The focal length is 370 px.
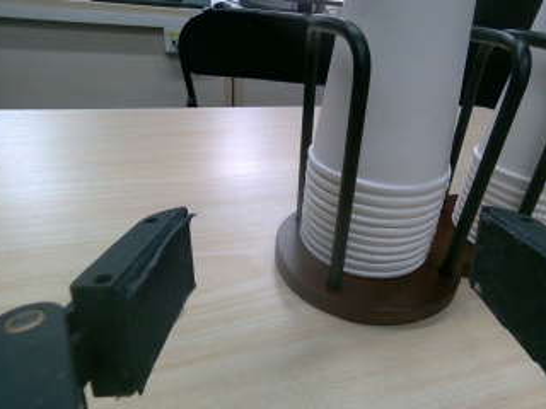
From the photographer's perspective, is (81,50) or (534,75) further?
(81,50)

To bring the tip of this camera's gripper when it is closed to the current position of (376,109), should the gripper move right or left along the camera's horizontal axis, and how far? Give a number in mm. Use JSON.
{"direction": "right", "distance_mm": 28}

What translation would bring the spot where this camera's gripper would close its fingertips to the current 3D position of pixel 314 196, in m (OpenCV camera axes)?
(0.006, -0.012, 0.080)

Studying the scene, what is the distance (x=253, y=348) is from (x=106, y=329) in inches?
4.33

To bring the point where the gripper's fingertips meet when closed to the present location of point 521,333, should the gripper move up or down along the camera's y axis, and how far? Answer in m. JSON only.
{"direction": "down", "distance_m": 0.020}

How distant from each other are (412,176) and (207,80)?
149.2 cm

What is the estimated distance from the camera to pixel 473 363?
0.525 feet

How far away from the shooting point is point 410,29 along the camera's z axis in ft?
0.467

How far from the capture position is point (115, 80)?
144.4cm

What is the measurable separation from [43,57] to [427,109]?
1.549 meters

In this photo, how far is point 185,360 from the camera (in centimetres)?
16.0

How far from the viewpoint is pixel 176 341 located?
168 millimetres

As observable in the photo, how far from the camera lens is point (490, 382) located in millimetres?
152

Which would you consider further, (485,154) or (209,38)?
(209,38)

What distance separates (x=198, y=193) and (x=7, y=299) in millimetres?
138

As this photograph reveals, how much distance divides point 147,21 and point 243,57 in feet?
1.985

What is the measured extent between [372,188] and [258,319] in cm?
8.3

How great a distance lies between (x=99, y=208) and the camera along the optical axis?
10.38 inches

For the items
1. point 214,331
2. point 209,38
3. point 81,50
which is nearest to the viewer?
point 214,331

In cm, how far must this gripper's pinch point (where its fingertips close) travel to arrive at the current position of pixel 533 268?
5.6

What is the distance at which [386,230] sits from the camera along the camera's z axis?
0.176 meters

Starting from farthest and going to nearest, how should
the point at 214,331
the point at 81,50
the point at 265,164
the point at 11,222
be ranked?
the point at 81,50 > the point at 265,164 > the point at 11,222 > the point at 214,331

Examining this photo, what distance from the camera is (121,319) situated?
6.5 cm

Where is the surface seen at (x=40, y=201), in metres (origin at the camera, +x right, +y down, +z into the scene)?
(-0.163, -0.002, 0.269)

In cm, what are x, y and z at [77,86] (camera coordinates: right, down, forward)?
(-72.3, -44.1, 141.5)

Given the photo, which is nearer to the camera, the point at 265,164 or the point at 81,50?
the point at 265,164

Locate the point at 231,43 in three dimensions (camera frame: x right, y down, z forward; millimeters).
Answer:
(-106, -414, 958)
